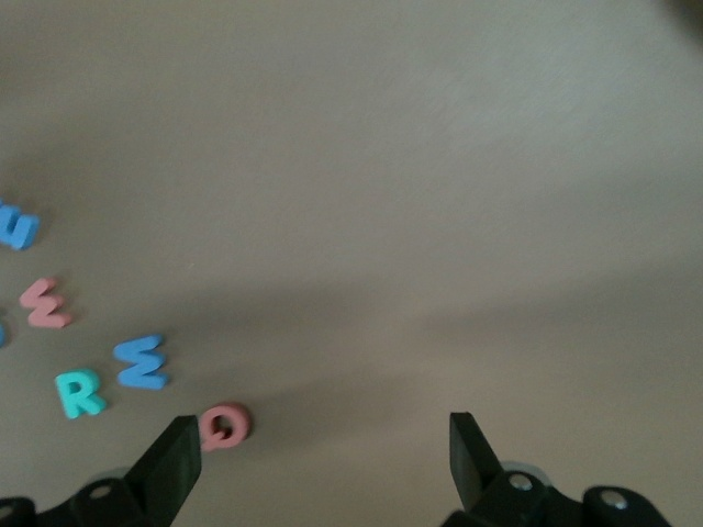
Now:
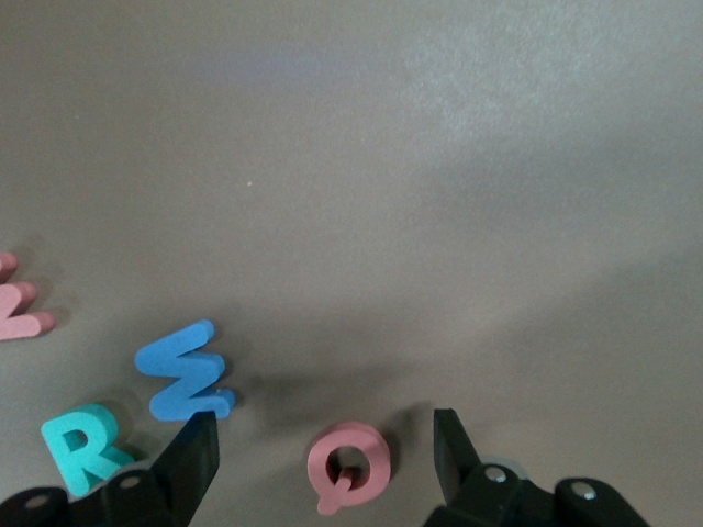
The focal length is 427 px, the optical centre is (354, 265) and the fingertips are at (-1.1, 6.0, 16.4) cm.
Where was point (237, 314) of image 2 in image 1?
[177, 331]
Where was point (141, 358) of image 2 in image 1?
[116, 350]
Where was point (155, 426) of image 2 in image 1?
[120, 387]
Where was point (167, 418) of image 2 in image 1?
[127, 384]
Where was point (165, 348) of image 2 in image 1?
[131, 347]
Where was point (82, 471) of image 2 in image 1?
[76, 406]
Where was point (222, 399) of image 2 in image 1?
[160, 378]
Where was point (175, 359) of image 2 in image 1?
[135, 353]
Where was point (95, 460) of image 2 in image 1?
[84, 400]
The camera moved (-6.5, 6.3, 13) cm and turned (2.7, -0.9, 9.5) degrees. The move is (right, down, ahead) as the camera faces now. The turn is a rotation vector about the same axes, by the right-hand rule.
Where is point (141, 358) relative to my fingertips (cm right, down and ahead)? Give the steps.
Match in image 1: (116, 350)
Lens distortion: small
Corrected for the turn = (116, 350) rotated by (-2.7, 0.9, -9.5) degrees = (141, 408)
Shift in y = 408 - 358 = 50 px
Pixels from centre = 408 - 265 = 143 px
Depth = (focal length × move down - pixels from centre × move ahead) / shift = (427 × 6.3 - 143 × 13) / 50 = (2690.1 - 1859) / 50 = 831.1 / 50 = 16.6 cm
Right of the camera = (x - centre x) × depth / focal length = (141 - 354) × 16.6 / 427 = -8.3 cm
Down from the camera = (y - centre y) × depth / focal length = (358 - 265) × 16.6 / 427 = 3.6 cm
From the fingertips = (right, down, depth) - fingertips = (-8.3, 3.6, 16.6) - (-1.1, 6.0, 16.4) = (-7.2, -2.4, 0.2) cm
Is that point where the fingertips would close? no
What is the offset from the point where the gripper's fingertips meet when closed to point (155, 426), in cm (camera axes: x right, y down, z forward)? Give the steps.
Match in image 1: (120, 387)
Lens distortion: small
Corrected for the turn = (120, 387) rotated by (-2.7, 0.9, -9.5) degrees = (150, 445)
Shift in y = 445 - 426 = 19 px
Pixels from centre = 445 - 265 = 180 px
Depth = (focal length × move down - pixels from centre × move ahead) / shift = (427 × 6.3 - 180 × 13) / 19 = (2690.1 - 2340) / 19 = 350.1 / 19 = 18.4 cm
Right of the camera = (x - centre x) × depth / focal length = (155 - 354) × 18.4 / 427 = -8.6 cm
Down from the camera = (y - centre y) × depth / focal length = (426 - 265) × 18.4 / 427 = 6.9 cm
From the fingertips = (right, down, depth) - fingertips = (-8.6, 6.9, 18.4) - (-1.1, 6.0, 16.4) = (-7.5, 0.9, 2.0) cm
Is that point where the fingertips would close? no
